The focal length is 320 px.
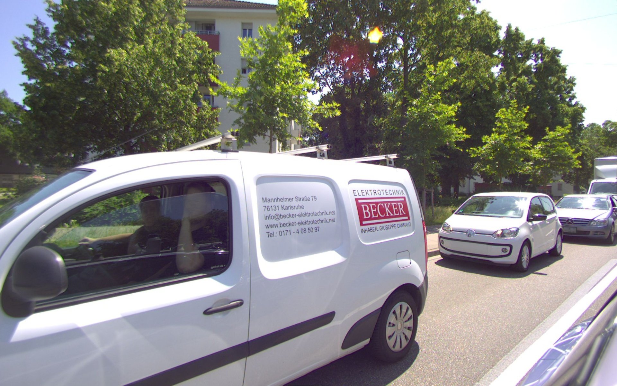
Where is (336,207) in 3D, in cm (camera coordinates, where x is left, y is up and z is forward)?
(-25, -14, 249)

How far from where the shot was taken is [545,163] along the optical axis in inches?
933

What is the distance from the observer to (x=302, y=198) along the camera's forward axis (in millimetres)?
2277

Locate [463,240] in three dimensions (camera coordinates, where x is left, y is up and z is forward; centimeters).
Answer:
(-319, -98, 638)

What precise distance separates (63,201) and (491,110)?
27.3 meters

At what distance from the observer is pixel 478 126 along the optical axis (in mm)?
24004

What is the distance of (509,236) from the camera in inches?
237

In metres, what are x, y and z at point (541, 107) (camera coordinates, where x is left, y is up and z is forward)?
(-23.32, 7.72, 31.39)

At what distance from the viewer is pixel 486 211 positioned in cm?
799

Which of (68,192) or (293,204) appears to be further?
(293,204)

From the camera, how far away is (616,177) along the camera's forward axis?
1614 cm

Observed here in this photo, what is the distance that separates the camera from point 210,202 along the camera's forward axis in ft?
6.62

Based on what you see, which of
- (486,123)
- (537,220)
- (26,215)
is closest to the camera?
(26,215)

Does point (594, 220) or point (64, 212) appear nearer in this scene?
point (64, 212)

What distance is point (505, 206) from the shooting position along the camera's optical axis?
8.36 metres

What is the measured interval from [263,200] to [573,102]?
45.2 metres

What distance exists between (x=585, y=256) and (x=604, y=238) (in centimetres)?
300

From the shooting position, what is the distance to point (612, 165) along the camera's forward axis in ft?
54.5

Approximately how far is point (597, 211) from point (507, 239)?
6.62 meters

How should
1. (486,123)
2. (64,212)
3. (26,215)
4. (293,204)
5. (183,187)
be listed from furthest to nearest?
(486,123), (293,204), (183,187), (64,212), (26,215)

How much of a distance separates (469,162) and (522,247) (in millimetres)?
20833

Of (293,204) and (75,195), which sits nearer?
(75,195)

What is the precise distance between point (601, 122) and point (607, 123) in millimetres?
671
